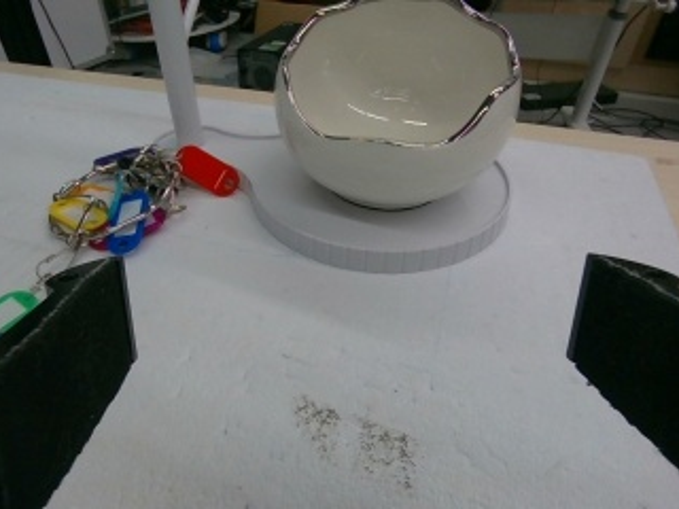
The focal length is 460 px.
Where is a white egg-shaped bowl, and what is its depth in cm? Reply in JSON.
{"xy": [399, 79], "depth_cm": 29.8}
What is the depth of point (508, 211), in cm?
27.8
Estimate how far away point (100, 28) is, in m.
2.199
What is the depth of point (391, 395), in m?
0.194
